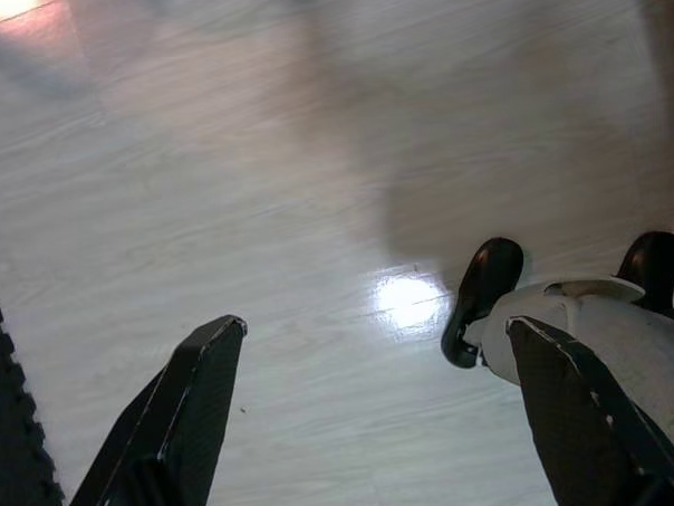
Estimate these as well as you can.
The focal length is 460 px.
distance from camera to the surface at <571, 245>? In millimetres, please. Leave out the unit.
608
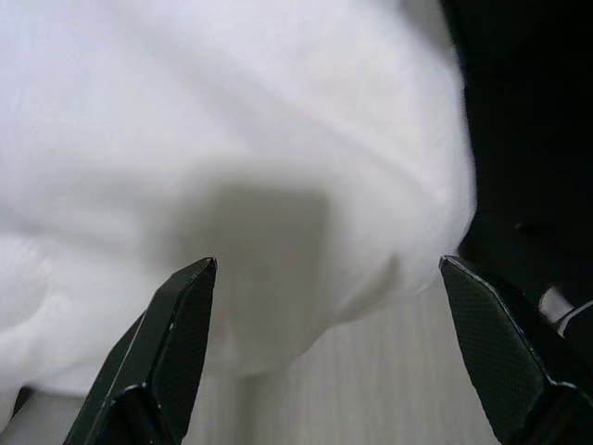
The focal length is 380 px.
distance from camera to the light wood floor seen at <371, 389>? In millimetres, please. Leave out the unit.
628
